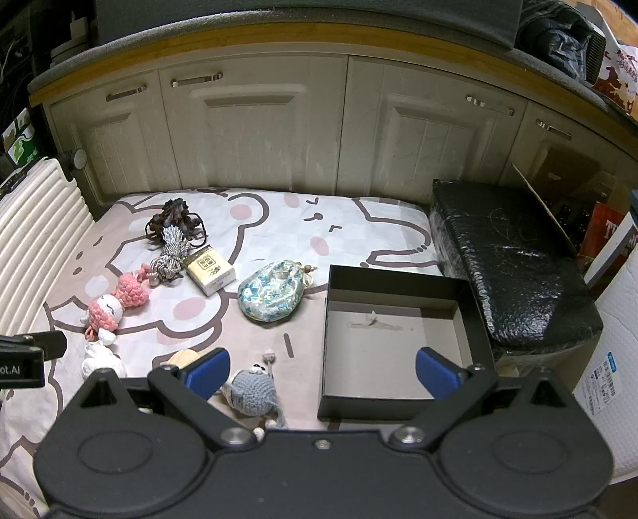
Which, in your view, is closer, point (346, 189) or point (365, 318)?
point (365, 318)

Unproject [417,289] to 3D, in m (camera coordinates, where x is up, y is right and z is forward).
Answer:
(-0.017, 0.129, 0.389)

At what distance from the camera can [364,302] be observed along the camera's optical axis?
0.41 m

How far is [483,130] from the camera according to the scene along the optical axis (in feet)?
1.45

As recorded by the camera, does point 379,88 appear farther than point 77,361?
Yes

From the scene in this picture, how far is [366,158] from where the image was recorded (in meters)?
0.53

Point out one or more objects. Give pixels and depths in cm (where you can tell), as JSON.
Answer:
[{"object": "floral pouch", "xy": [270, 291]}, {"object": "cartoon-print sheet", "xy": [278, 223], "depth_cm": 52.8}, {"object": "grey knitted toy", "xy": [251, 393]}, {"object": "empty black box", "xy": [394, 339], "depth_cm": 37.8}]

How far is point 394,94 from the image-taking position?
0.42m

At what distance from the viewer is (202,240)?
50.3cm

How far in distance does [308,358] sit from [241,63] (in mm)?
489

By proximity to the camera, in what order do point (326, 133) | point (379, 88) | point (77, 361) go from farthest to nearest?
point (326, 133) > point (379, 88) > point (77, 361)

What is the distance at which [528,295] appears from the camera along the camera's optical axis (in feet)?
1.11

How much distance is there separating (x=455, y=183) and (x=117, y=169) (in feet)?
2.52

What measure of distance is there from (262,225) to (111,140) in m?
0.45

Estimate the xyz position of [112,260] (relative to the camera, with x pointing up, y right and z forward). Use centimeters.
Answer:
(3.1, -39.6, 47.1)

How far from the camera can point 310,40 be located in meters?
0.36

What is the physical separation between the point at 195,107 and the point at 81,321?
44.3cm

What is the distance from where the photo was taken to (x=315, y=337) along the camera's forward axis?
38.5cm
